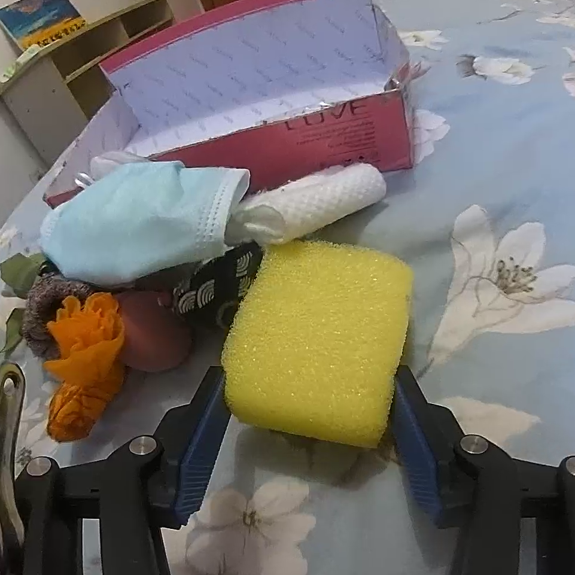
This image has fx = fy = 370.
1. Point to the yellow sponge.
317,333
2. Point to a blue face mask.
137,225
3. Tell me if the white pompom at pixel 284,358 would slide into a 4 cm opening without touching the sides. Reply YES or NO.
The camera can't see the white pompom from here.
